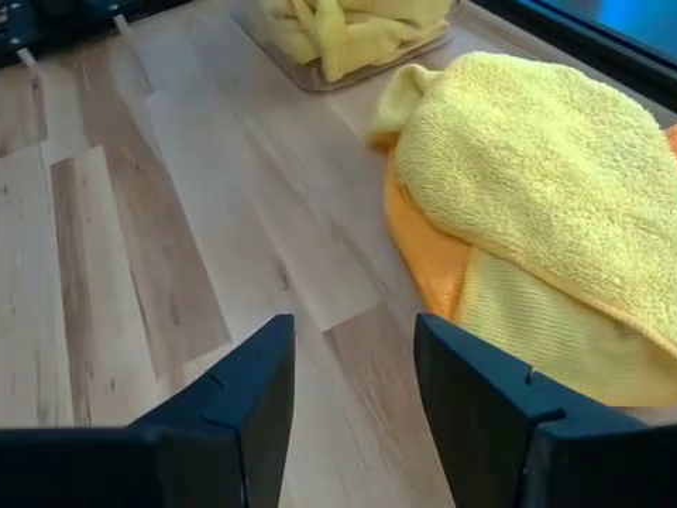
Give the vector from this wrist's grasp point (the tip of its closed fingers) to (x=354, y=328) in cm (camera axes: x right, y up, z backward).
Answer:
(0.3, -2.0, -13.1)

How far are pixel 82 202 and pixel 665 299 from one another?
13.97 inches

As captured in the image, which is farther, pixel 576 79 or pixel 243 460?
pixel 576 79

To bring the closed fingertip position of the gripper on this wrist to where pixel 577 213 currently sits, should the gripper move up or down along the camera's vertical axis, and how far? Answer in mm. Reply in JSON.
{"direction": "up", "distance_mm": 38}

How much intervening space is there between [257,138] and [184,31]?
22.4 cm

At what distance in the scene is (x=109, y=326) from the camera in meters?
0.258

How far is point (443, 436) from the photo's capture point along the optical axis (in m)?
0.089

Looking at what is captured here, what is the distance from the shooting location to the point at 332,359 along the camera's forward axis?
23.1cm

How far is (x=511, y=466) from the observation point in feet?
0.214

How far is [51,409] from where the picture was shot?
0.751 feet

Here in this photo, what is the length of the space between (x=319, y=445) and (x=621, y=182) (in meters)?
0.190

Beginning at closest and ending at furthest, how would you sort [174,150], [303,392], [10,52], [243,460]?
[243,460] → [303,392] → [174,150] → [10,52]

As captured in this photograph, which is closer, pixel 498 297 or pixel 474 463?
pixel 474 463

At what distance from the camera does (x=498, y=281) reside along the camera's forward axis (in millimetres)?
215

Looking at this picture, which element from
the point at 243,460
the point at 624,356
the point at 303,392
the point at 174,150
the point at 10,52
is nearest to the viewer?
the point at 243,460

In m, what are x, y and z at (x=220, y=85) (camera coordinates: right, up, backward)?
(-0.107, 0.152, -0.407)

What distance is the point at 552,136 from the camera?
24.6 centimetres

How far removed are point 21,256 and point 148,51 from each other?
268 millimetres

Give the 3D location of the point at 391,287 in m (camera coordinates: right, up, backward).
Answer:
(0.029, -0.018, -0.254)

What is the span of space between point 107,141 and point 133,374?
0.225 meters

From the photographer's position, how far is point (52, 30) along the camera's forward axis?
1.561ft

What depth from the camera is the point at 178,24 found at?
49.4cm

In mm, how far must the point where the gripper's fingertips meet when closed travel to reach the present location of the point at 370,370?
122

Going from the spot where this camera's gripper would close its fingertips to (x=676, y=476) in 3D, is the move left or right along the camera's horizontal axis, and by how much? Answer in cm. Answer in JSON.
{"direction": "right", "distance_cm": 2.3}

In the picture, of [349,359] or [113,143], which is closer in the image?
[349,359]

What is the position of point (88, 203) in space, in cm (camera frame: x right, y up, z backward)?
(-18.5, 3.7, -32.7)

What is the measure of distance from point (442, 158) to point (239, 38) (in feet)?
1.005
